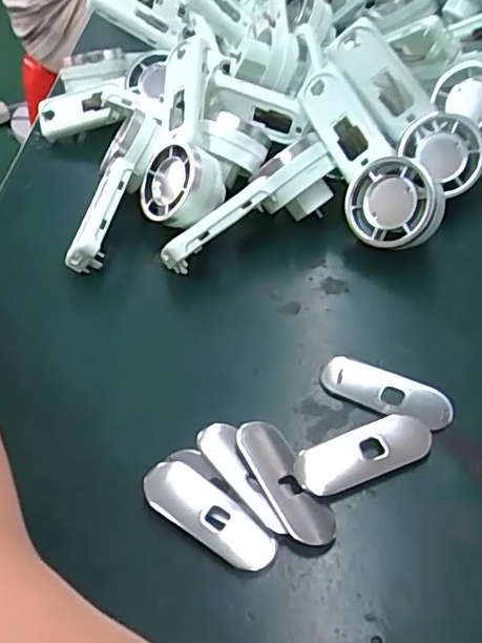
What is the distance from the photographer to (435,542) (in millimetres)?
201

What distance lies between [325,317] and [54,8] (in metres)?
0.778

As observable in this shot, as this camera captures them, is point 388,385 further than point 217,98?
No

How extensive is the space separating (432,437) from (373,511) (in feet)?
0.118

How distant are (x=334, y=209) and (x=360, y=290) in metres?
0.044

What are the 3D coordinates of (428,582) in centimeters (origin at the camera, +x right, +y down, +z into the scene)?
(5.8, 8.1, 19.1)

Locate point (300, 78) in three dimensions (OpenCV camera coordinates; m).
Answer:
(0.032, -0.129, 0.326)

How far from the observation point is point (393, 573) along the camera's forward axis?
0.195 m

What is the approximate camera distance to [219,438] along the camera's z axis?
228 mm

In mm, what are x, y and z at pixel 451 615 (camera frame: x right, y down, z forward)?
(62, 87, 185)

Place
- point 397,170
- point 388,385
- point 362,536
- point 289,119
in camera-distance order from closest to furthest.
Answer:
point 362,536 < point 388,385 < point 397,170 < point 289,119

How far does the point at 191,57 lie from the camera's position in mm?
305

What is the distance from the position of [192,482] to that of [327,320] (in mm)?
95

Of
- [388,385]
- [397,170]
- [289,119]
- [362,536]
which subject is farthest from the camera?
[289,119]

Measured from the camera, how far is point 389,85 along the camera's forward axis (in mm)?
302

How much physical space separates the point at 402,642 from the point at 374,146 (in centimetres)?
20.5

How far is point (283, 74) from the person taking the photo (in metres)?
0.317

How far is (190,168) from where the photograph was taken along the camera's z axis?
0.285 m

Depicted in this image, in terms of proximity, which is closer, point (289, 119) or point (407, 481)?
point (407, 481)

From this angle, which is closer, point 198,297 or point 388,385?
point 388,385

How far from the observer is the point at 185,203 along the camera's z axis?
0.931 feet

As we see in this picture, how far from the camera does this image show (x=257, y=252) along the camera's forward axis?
305 millimetres
